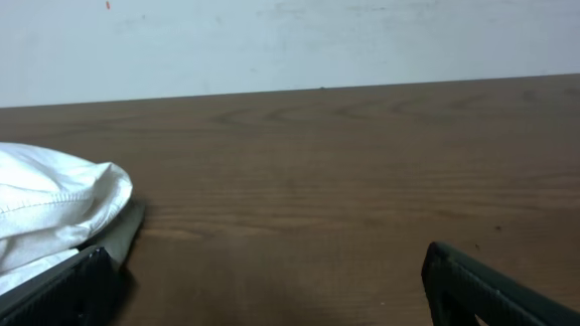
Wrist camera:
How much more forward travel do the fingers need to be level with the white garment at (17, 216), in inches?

I'd say 3.3 inches.

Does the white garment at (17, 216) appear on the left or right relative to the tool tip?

Should be left.

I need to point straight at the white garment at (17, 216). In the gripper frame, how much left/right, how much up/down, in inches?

It's 5.7 inches to the left and 2.1 inches down in the gripper's frame.

